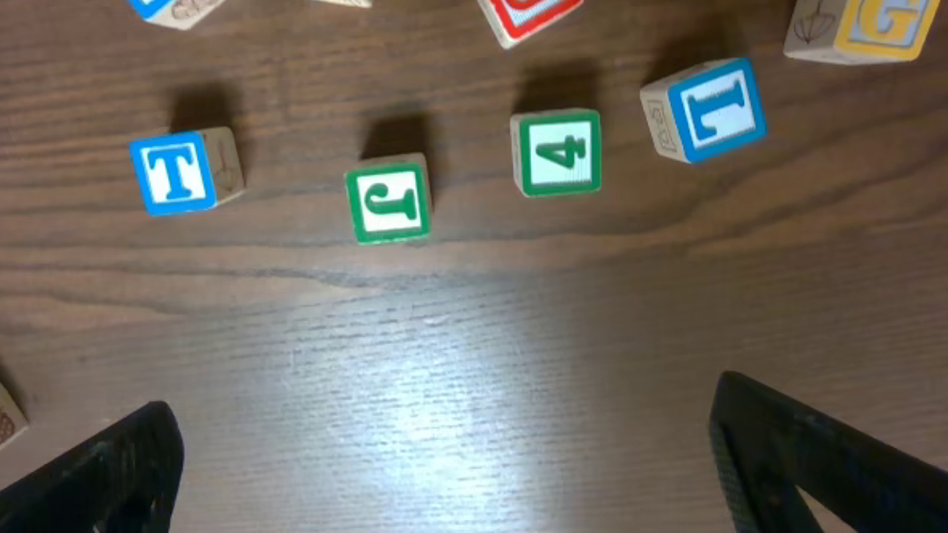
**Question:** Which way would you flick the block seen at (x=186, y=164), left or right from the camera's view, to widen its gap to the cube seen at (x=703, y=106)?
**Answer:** Left.

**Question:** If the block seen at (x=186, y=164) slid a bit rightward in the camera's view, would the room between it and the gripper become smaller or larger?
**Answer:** Smaller.

